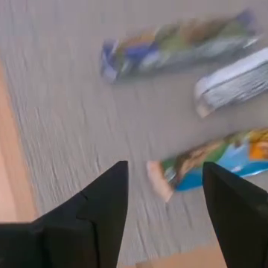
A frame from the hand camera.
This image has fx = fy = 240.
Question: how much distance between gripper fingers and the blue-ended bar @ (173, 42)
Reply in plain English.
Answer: It's 12.2 cm.

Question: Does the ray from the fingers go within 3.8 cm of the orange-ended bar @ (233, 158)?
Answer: No

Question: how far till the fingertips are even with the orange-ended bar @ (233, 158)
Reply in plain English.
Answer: About 7.0 cm, forward only.

